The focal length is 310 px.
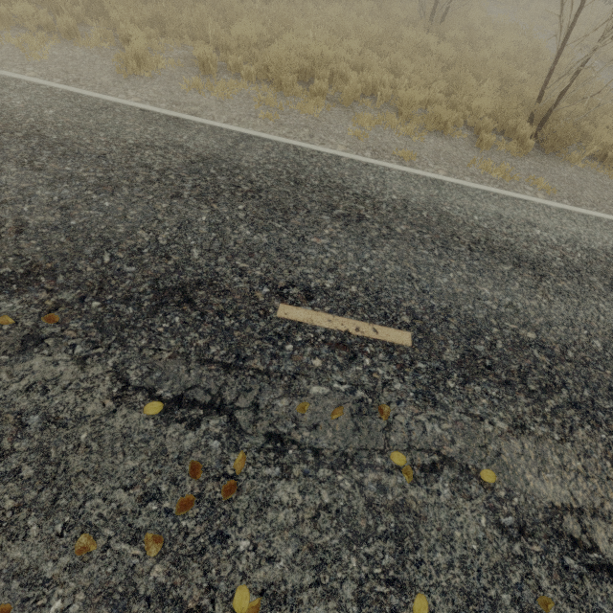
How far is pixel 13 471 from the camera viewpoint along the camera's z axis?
2285 mm

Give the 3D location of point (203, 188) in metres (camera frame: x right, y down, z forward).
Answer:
(-1.45, -1.66, 4.31)

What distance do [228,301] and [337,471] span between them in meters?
1.97

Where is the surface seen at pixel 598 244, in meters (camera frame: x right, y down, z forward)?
(4.75, -1.01, 5.00)

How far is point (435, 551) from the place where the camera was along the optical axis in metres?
2.39

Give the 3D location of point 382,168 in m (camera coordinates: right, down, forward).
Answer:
(1.35, -2.45, 5.42)

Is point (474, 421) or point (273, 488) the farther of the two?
point (474, 421)

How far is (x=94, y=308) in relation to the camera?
305 centimetres

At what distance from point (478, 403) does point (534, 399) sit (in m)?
0.66

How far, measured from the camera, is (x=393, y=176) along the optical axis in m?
5.30

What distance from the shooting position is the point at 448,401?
10.0 feet

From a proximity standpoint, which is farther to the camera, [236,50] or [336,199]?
[236,50]

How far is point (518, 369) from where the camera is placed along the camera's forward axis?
3.37 metres

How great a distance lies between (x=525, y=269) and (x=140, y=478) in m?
5.15

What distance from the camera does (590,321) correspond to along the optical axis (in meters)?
3.94

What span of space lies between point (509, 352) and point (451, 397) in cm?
101

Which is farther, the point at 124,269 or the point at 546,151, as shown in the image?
the point at 546,151

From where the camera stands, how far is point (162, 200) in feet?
13.3

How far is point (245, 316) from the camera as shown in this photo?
325cm

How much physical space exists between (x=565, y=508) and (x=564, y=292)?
109 inches

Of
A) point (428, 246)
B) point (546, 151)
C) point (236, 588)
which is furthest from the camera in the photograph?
point (546, 151)

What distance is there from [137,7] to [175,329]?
8.89 meters

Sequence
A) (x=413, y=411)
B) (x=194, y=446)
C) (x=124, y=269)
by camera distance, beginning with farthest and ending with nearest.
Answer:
(x=124, y=269) > (x=413, y=411) > (x=194, y=446)
